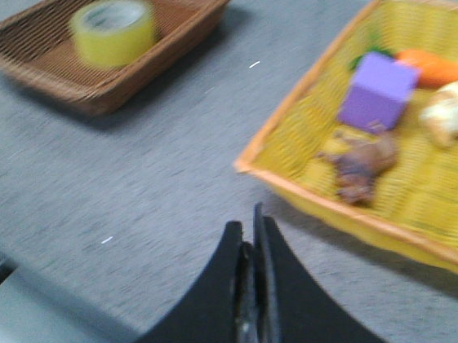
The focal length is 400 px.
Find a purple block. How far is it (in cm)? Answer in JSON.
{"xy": [383, 84], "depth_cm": 43.0}
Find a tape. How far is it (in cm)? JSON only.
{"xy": [113, 29], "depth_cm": 54.2}
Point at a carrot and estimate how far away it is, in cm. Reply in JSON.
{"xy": [439, 72], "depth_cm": 48.8}
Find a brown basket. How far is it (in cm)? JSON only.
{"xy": [29, 44], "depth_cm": 59.0}
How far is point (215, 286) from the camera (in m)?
0.078
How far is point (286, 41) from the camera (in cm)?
63.5
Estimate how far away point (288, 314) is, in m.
0.068
